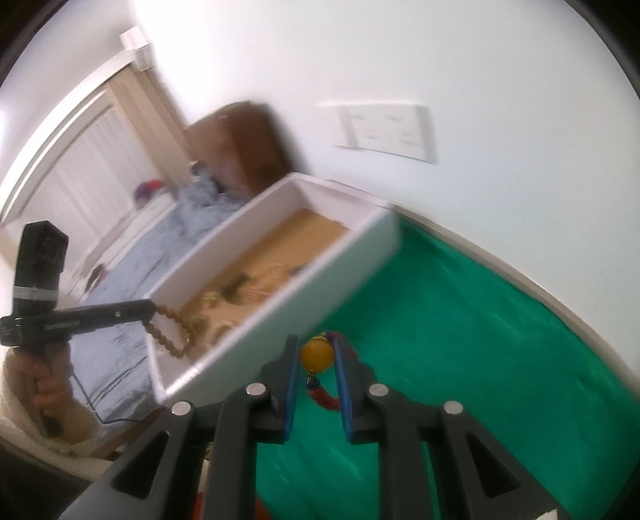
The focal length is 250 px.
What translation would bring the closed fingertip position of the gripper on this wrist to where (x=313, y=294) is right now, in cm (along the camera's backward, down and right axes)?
(-23.3, -1.1, -0.4)

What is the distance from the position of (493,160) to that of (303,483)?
1.541 ft

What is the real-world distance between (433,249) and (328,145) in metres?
0.324

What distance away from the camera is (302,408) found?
310 mm

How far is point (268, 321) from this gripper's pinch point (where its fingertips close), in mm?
216

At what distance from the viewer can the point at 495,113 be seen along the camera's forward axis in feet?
0.561

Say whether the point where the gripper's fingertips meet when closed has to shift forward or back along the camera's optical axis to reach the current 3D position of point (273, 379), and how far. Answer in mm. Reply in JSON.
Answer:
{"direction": "back", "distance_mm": 44}

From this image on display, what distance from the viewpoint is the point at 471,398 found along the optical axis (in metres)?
0.240

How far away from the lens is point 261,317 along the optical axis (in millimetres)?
322

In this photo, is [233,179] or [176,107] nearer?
[233,179]

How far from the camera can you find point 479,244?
32.2 centimetres

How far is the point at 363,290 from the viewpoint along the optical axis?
1.347ft

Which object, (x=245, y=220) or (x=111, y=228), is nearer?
(x=245, y=220)

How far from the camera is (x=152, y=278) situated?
4.303 feet

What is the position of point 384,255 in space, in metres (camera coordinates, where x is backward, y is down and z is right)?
(-0.427, -0.038, 0.121)

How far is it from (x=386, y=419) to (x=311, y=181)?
1.703ft

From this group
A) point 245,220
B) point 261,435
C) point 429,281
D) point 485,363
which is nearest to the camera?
point 261,435

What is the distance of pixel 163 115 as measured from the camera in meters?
1.944

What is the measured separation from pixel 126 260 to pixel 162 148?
4.696 ft

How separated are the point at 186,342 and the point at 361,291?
1.256 ft

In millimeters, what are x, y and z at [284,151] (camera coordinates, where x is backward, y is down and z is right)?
(-702, -395, -101)

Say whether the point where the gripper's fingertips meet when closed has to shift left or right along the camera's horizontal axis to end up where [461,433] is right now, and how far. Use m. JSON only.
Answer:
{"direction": "right", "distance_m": 0.043}

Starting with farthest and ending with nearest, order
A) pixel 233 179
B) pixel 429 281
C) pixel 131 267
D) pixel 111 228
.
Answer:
pixel 111 228 > pixel 131 267 > pixel 233 179 > pixel 429 281

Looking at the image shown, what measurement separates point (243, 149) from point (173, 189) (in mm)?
2646

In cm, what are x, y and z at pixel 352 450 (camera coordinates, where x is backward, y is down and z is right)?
(-25.2, 21.9, 4.5)

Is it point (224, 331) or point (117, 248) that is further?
point (117, 248)

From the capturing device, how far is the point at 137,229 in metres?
2.599
